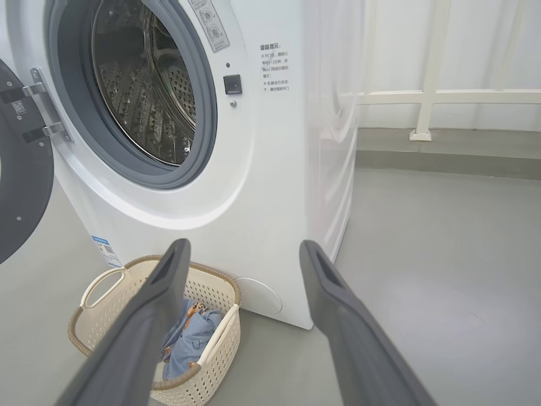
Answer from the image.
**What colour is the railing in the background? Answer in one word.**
White

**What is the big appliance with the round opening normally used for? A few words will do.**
Washing clothes

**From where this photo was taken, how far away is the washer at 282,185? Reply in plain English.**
Roughly 38.2 cm from the viewpoint.

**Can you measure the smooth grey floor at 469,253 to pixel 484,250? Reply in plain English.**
Around 4.1 cm, point to point.

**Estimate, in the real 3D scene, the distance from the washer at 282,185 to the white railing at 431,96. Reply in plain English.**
It's about 95.2 cm.

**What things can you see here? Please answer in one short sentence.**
I can see an open front-loading washing machine, a basket with some cloth in it, a railing, a floor and two gripper fingers.

